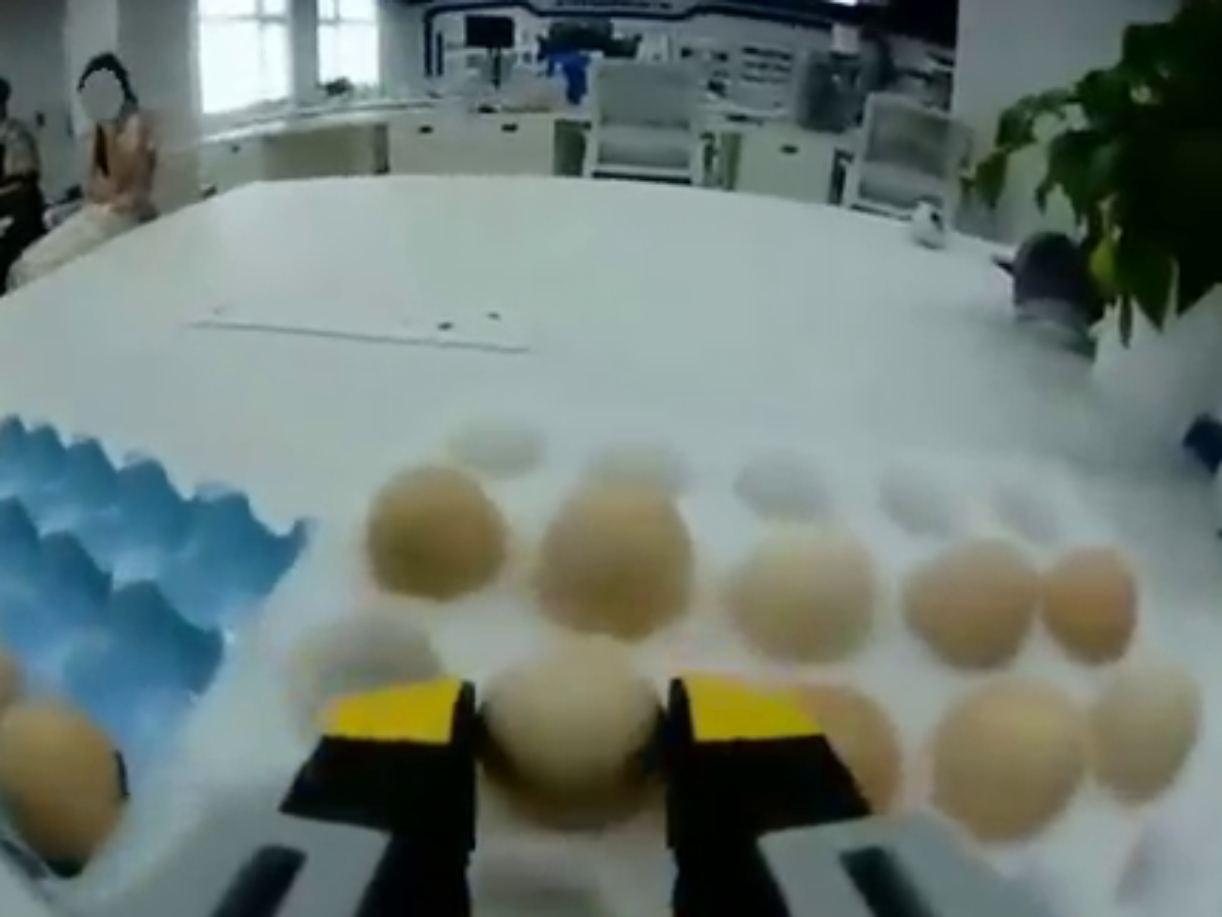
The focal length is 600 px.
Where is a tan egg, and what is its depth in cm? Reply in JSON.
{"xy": [437, 533], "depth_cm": 15.2}
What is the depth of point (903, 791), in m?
0.096
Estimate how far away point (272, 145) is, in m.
2.652
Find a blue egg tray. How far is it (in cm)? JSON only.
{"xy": [108, 575], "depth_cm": 14.5}
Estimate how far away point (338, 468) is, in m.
0.247
